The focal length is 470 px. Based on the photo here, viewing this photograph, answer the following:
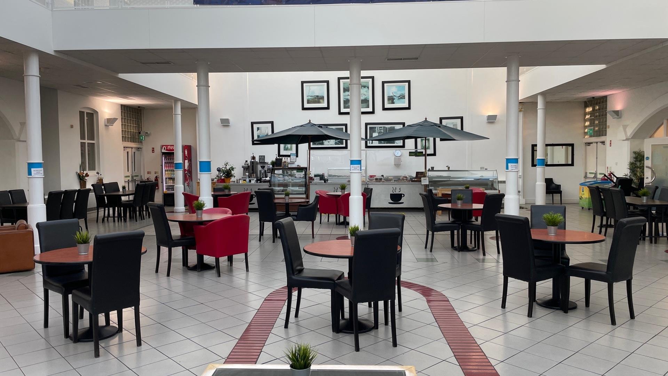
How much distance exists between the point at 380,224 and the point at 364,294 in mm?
1217

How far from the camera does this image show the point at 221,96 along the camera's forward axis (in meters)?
14.4

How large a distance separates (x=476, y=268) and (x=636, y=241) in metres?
2.28

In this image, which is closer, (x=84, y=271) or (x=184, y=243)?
(x=84, y=271)

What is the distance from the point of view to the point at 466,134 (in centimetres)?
1010

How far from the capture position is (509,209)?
814cm

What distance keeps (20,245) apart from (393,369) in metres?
6.20

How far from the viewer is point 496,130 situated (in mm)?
13906

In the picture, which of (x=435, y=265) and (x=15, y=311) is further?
(x=435, y=265)

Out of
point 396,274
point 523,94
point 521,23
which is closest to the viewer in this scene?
point 396,274

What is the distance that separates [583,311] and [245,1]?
21.0 ft

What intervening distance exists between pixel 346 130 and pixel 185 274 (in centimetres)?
892

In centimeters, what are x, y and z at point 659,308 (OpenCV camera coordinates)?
(315, 117, 460)

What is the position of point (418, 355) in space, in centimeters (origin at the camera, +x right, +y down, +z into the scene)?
(63, 125, 353)

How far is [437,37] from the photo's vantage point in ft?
24.1

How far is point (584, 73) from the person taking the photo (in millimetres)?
9742

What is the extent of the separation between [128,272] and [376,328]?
207cm

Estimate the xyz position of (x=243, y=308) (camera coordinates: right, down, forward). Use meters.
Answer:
(-0.90, 1.20, 4.71)

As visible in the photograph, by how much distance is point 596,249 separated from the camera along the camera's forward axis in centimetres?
766

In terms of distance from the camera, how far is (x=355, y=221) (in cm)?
842

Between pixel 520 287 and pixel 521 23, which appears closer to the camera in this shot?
pixel 520 287

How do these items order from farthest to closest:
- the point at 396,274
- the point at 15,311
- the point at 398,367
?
1. the point at 15,311
2. the point at 396,274
3. the point at 398,367

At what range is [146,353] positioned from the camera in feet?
11.9
